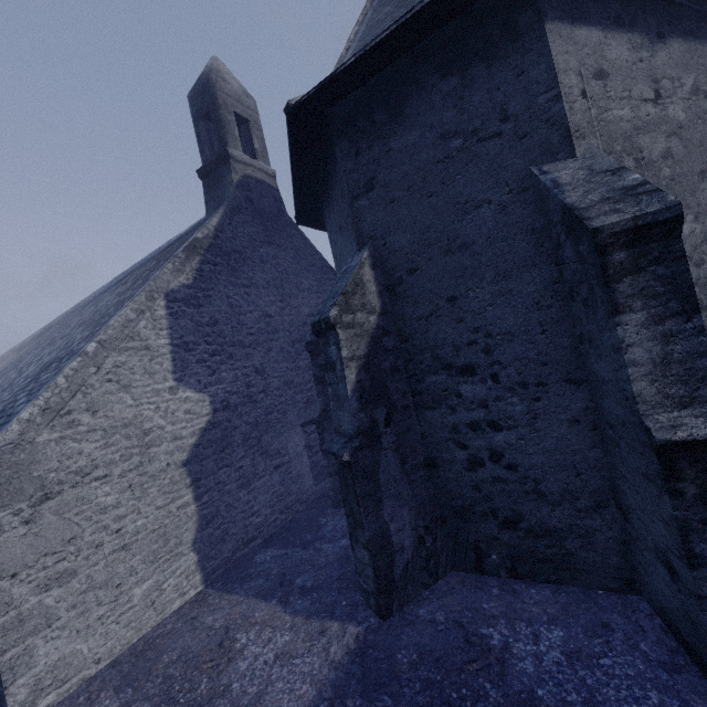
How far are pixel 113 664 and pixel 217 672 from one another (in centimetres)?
181

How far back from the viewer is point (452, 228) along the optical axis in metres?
4.79

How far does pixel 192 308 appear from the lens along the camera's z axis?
7.46 m

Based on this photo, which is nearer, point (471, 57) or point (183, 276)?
point (471, 57)

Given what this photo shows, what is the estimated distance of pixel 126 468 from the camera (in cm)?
573

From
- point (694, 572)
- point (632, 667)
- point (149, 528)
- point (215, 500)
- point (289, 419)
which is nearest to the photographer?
point (694, 572)

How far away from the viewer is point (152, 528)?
5.89 metres

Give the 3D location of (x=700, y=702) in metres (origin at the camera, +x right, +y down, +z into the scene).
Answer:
(2.88, 2.89, 2.93)

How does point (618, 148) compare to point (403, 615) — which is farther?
point (403, 615)

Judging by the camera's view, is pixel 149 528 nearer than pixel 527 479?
No

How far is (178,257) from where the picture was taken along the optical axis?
7.51m

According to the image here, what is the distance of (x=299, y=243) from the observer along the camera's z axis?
444 inches

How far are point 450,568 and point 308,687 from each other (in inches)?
95.7

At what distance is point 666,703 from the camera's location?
2980 millimetres

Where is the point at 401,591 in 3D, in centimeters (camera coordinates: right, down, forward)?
(65, 323, 480)

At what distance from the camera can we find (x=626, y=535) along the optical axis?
4.11 metres

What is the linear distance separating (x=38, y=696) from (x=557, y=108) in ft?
30.9

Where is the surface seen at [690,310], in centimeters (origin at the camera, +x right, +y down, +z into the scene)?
(288, -36, 301)

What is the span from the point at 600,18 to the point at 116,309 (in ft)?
32.6

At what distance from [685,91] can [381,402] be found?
226 inches

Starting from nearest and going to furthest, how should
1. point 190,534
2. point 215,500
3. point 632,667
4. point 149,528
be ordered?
1. point 632,667
2. point 149,528
3. point 190,534
4. point 215,500

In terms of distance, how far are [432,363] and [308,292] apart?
6862 millimetres

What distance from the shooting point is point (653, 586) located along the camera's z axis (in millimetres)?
3729
